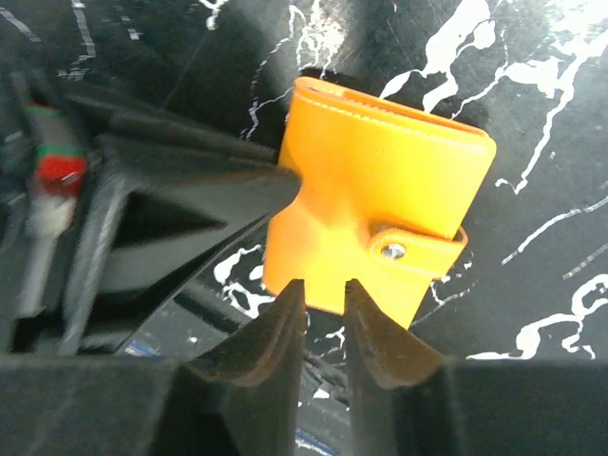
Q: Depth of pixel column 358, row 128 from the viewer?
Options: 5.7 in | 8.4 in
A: 5.7 in
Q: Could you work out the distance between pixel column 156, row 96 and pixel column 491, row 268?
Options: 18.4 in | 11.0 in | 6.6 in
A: 6.6 in
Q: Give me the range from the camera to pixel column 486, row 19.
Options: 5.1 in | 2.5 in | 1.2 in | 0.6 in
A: 5.1 in
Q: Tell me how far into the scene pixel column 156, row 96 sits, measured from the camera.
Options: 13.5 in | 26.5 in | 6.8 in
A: 6.8 in
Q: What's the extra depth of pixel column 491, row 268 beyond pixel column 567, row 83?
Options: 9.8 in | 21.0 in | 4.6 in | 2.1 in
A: 2.1 in
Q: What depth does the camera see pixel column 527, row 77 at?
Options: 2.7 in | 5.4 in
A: 5.4 in
